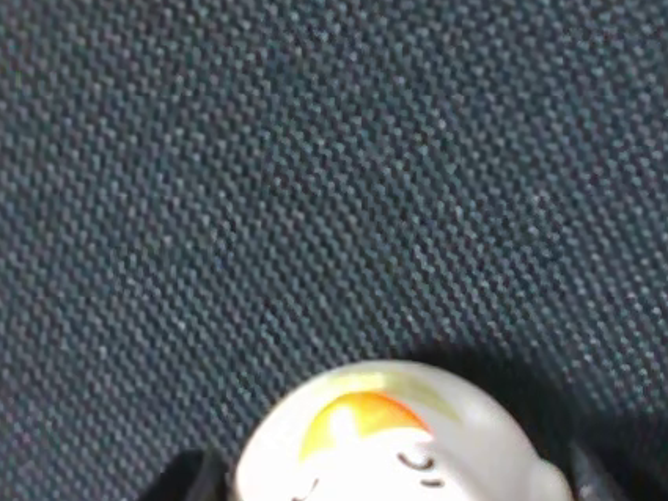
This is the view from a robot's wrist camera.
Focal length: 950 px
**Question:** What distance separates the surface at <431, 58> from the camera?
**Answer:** 12.4 centimetres

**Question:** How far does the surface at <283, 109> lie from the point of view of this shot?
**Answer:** 12.6 centimetres

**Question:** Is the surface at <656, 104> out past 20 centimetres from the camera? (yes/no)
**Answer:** no

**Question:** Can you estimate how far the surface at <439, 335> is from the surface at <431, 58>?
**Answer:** 3.8 centimetres

